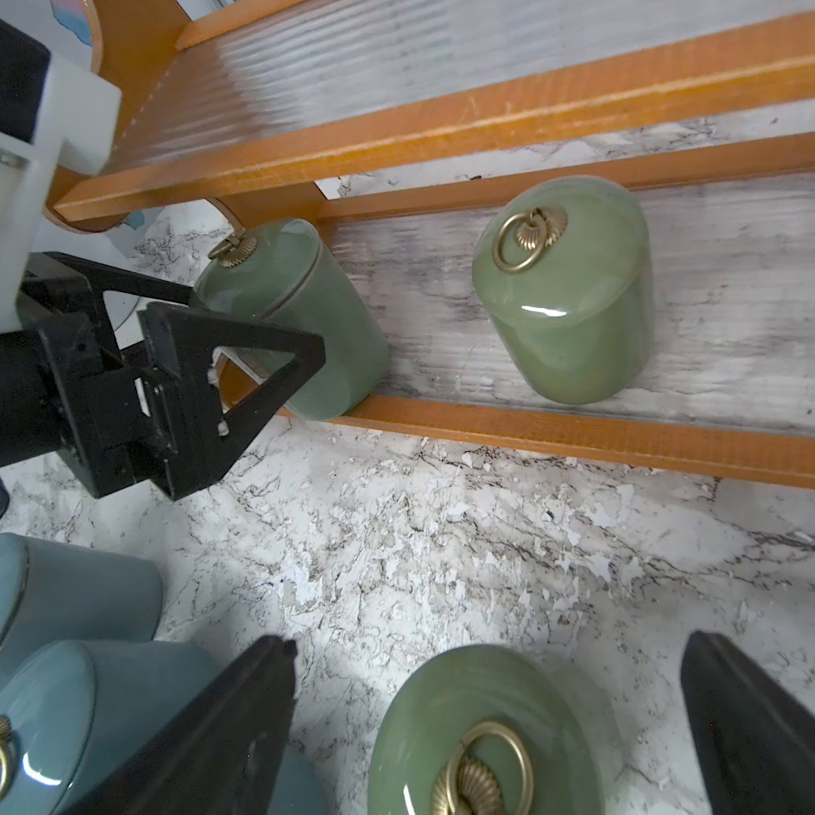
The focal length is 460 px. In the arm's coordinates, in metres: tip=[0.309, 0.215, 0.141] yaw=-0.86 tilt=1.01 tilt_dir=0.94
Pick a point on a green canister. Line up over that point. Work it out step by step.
Green canister: pixel (485, 733)
Going straight down, the gripper lands at: (581, 673)
Offset right in the image: about -0.010 m
Offset up in the image: about -0.014 m
Image right, in the arm's axes = (cos(yaw), sin(yaw)) = (cos(-0.86), sin(-0.86)) = (0.652, -0.758)
Image up, in the arm's axes = (-sin(yaw), cos(yaw)) = (0.758, 0.652)
Move = offset right * image right + offset up * image up = -0.010 * (0.652, -0.758) + (-0.014) * (0.758, 0.652) = (-0.017, -0.002) m
Target = tip + move = (0.309, 0.215) + (-0.017, -0.002) = (0.292, 0.213) m
Length of the move = sqrt((-0.017)^2 + (-0.002)^2) = 0.017 m
Lined up already (within 0.02 m)? 0.017 < 0.02, so yes
